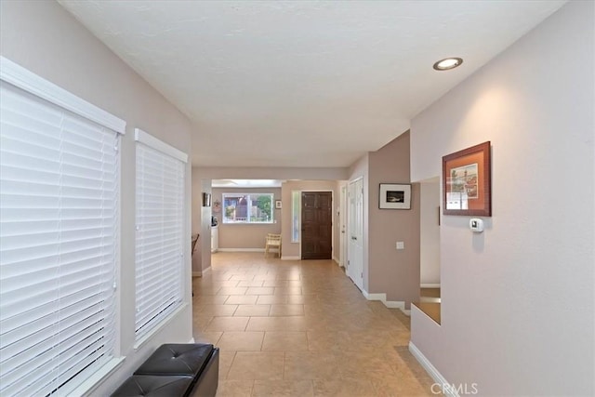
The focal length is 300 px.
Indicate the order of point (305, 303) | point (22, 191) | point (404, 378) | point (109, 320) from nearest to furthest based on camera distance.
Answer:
point (22, 191), point (109, 320), point (404, 378), point (305, 303)

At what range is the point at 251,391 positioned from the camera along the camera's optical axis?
250cm

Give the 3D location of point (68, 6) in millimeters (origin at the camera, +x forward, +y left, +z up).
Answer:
(1365, 1031, 866)

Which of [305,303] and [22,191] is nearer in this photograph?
[22,191]

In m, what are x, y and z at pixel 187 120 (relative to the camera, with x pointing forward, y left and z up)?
(3.05, 1.11, 0.79)

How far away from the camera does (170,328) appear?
263 centimetres

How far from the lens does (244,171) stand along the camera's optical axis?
22.2ft

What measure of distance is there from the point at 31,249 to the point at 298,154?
429cm

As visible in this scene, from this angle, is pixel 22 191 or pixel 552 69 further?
pixel 552 69

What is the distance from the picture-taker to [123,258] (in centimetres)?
189

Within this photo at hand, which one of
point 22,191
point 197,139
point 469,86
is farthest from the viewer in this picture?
point 197,139

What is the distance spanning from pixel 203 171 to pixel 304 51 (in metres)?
5.36

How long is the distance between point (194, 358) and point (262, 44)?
2113 mm

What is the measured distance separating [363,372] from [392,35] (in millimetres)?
2759

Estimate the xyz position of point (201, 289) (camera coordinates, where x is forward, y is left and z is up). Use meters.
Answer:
(5.66, 1.79, -1.70)

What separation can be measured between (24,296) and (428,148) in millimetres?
2890

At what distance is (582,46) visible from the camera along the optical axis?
1.29m

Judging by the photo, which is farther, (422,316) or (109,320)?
(422,316)

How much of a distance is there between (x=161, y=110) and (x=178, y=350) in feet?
6.15

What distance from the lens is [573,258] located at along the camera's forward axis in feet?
4.42

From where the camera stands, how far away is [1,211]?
3.64 feet

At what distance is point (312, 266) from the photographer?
7.95 m

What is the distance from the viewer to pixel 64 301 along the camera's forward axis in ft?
4.66
